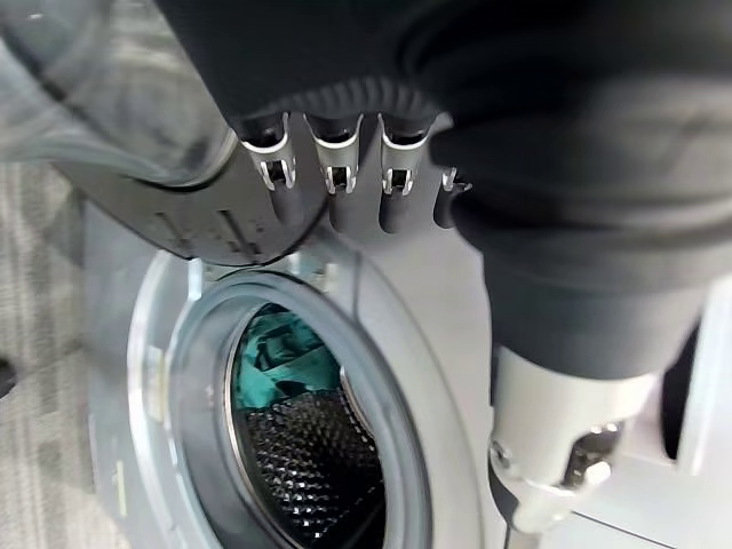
Tell me the distance between the camera and the spot at (188, 299). Roughly is fine. 416 mm.
What's the distance from my viewpoint to the spot at (518, 413)? Roughly is fine. 84 mm.
How long would a straight line from the spot at (518, 413) to the spot at (501, 351) be? Roughly is fine. 16 mm.
From the viewpoint of this shot, is the spot at (201, 52) under 40 mm away? No.
Given the spot at (501, 351) and the spot at (418, 33), return the one closer to the camera. The spot at (418, 33).
The spot at (60, 248) and the spot at (418, 33): distance? Roughly is fine. 646 mm.
Let me know the depth of the spot at (565, 491). Roughly is fine. 88 mm.
I'd like the distance from the camera to the spot at (60, 248). Roughly is fine. 508 mm.
